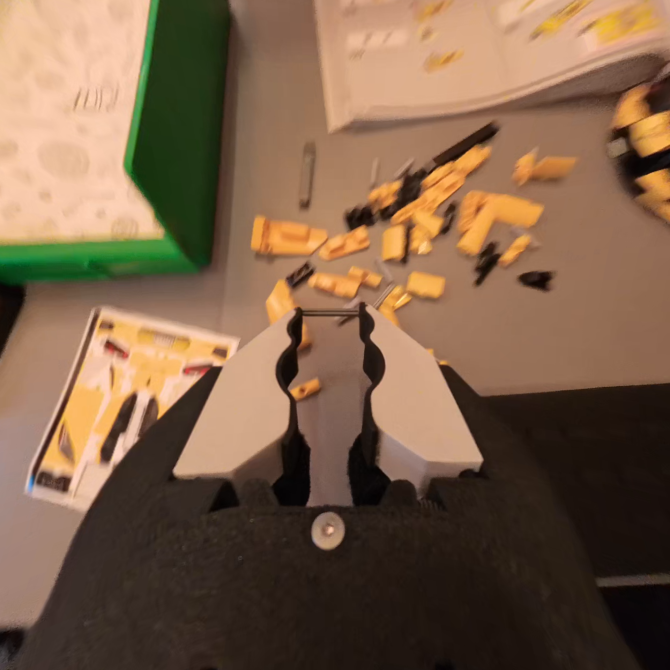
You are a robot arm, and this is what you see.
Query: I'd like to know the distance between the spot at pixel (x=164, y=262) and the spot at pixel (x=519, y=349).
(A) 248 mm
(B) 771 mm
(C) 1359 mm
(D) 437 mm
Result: (A)
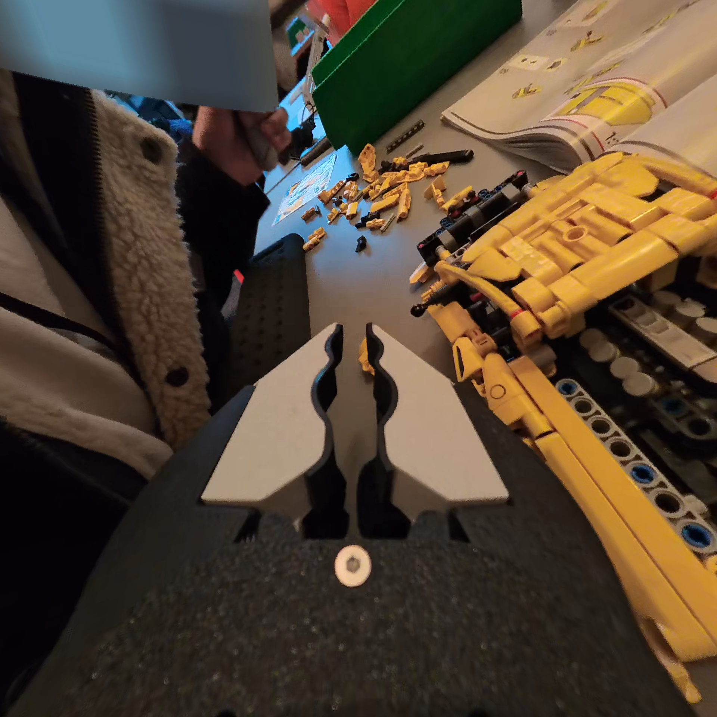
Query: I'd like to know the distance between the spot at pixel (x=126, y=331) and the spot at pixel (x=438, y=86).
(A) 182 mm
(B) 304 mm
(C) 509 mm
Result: (C)
